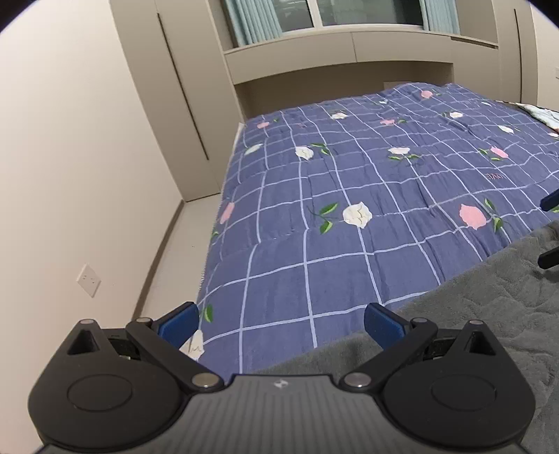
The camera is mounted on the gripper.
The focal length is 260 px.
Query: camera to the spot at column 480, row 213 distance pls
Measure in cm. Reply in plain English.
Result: The range from the camera to the spot at column 480, row 213 is 27.6 centimeters.
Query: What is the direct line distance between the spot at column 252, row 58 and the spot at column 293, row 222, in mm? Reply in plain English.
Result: The vector from the spot at column 252, row 58 to the spot at column 293, row 222 has a length of 1194 millimeters.
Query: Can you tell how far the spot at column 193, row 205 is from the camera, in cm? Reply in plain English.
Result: The range from the camera to the spot at column 193, row 205 is 157.1 centimeters.
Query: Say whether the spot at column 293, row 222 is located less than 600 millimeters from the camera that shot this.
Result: yes
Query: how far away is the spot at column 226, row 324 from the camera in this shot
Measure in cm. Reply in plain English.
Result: The depth of the spot at column 226, row 324 is 25.0 centimeters.
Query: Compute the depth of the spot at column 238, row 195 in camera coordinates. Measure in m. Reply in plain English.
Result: The estimated depth of the spot at column 238, row 195 from the camera is 0.466 meters.
